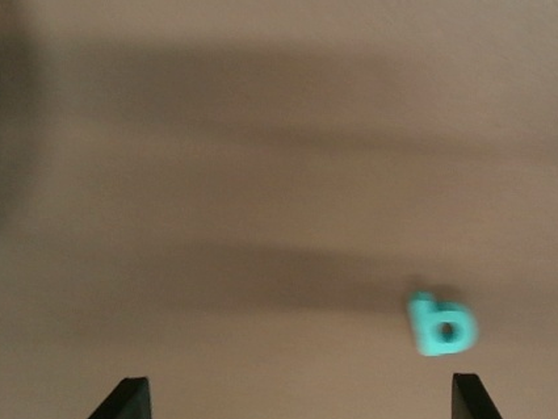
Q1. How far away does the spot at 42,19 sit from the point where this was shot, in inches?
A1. 8 in

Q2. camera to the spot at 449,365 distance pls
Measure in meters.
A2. 0.24 m

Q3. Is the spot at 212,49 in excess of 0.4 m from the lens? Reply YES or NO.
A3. NO

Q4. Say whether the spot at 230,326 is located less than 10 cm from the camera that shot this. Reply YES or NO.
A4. NO

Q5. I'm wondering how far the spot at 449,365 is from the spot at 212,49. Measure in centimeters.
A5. 18 cm

